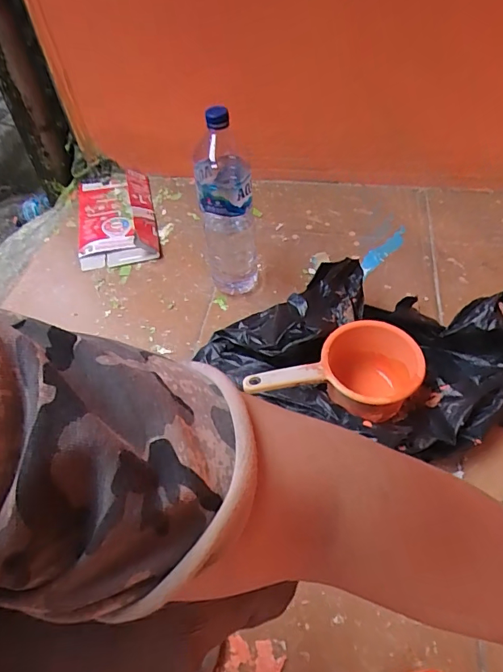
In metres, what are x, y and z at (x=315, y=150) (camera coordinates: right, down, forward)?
(0.159, -0.462, 1.113)

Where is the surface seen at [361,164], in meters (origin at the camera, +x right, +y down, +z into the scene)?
(0.275, -0.430, 1.118)

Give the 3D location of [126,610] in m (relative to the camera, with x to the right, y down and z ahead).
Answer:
(-0.040, 0.088, 0.144)

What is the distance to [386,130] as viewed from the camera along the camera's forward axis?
3.313 ft

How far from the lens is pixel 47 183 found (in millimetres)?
1177

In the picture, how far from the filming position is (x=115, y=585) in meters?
0.136

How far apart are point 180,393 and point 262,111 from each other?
0.896 meters

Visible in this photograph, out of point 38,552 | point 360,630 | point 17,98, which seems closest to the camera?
point 38,552

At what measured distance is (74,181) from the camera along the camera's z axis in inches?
45.83

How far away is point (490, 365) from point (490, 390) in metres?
0.069

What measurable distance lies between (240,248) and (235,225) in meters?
0.051

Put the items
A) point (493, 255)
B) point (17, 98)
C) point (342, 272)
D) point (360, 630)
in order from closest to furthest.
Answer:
1. point (360, 630)
2. point (342, 272)
3. point (493, 255)
4. point (17, 98)

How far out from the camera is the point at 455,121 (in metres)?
0.976

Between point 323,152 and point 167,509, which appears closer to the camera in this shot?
point 167,509

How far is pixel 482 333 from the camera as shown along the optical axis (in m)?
0.615

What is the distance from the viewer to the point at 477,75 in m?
0.854

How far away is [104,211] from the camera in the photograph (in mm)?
1040

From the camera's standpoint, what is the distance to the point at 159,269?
89.0 centimetres

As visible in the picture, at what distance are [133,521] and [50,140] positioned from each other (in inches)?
47.62

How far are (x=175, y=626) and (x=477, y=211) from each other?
3.384 feet

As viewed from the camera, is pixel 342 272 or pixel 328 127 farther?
pixel 328 127

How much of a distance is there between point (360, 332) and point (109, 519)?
0.555 meters

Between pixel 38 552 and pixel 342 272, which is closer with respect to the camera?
pixel 38 552
